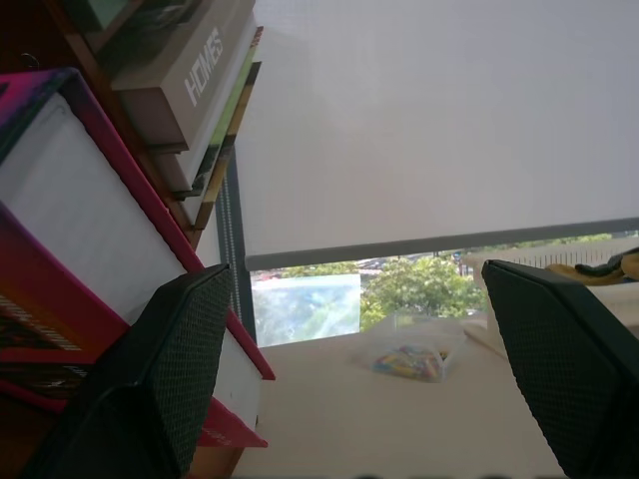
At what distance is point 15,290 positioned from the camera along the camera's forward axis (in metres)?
0.07

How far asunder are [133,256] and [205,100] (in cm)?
16.7

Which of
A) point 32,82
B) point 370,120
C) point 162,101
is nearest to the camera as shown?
point 32,82

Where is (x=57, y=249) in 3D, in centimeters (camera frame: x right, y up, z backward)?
(-4.6, -0.1, -6.8)

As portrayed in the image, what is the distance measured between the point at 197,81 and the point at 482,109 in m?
0.73

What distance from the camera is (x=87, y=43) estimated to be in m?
0.16

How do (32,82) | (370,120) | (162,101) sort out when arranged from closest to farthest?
(32,82) → (162,101) → (370,120)

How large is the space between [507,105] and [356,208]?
377 millimetres

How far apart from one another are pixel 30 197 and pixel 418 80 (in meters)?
0.81

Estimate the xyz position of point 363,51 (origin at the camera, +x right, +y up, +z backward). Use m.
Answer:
(0.083, 0.363, -0.744)

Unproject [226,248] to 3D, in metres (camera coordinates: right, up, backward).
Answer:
(-0.174, -0.014, -0.733)

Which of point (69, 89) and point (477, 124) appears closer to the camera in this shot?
point (69, 89)

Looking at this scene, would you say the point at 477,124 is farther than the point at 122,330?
Yes

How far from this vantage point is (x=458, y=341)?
450mm

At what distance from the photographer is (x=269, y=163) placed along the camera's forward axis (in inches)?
30.09

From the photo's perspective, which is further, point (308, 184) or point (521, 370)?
point (308, 184)

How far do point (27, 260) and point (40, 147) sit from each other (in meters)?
0.02

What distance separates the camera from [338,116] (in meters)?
0.76

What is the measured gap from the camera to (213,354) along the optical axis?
8.7cm

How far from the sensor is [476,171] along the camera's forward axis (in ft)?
2.69

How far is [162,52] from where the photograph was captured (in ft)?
0.64

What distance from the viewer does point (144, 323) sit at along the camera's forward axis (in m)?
0.07

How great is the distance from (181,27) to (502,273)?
206 mm
